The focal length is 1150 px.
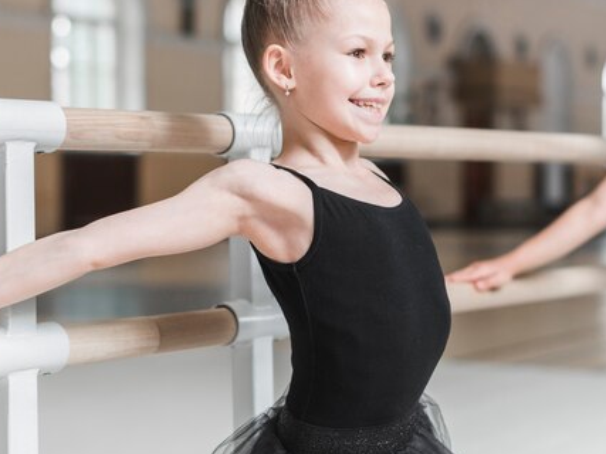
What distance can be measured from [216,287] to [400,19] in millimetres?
2980

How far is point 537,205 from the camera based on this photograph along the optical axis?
304 inches

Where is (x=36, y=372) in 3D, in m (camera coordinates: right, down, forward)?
(-0.22, 0.12, 0.98)

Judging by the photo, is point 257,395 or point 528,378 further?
point 528,378

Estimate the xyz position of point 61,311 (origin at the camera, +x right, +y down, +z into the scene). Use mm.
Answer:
(-1094, 383, 5279)

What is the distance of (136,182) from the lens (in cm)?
783

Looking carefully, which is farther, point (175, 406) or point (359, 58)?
point (175, 406)

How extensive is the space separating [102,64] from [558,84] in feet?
10.7

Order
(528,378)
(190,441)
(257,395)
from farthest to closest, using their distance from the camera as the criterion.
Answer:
(528,378) → (190,441) → (257,395)

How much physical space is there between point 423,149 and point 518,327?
428cm

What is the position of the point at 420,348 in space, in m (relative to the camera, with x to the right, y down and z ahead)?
(0.10, 0.11, 1.01)

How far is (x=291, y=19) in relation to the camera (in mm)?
985

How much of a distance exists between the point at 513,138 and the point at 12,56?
20.8ft

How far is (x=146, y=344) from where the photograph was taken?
1.03 metres

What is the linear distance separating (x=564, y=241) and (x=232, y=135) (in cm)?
52

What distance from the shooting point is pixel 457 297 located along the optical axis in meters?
1.34

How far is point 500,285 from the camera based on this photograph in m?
1.42

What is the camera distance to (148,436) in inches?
117

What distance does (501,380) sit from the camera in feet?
13.1

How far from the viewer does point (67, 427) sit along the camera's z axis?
3.11 metres

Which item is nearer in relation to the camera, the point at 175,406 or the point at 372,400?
the point at 372,400

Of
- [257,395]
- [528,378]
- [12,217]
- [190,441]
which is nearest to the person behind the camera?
[12,217]

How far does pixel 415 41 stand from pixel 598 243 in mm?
1937
